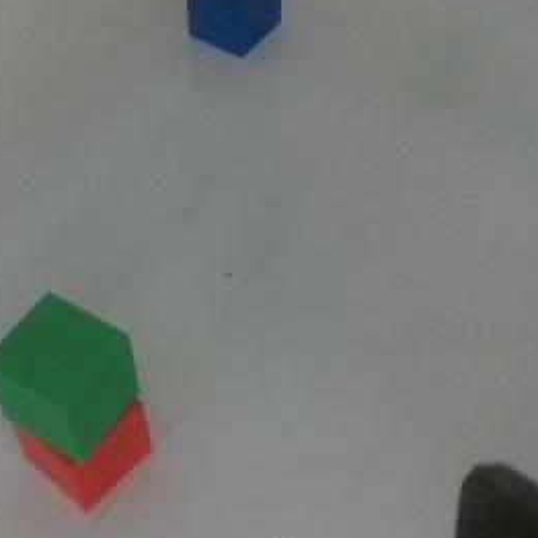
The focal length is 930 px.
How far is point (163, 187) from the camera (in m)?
0.673
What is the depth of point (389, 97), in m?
0.681
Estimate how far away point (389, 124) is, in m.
0.664
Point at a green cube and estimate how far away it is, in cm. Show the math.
Position in the image: (60, 368)
Endpoints: (12, 331), (117, 417)
Apparent size = sqrt((117 - 12)**2 + (417 - 331)**2) = 136 px
Physical size ~ 6.5 cm
Distance from the camera = focal length * physical size / apparent size = 930 * 6.5 / 136 = 44.4 cm
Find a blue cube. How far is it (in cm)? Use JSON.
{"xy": [235, 5], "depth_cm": 70.3}
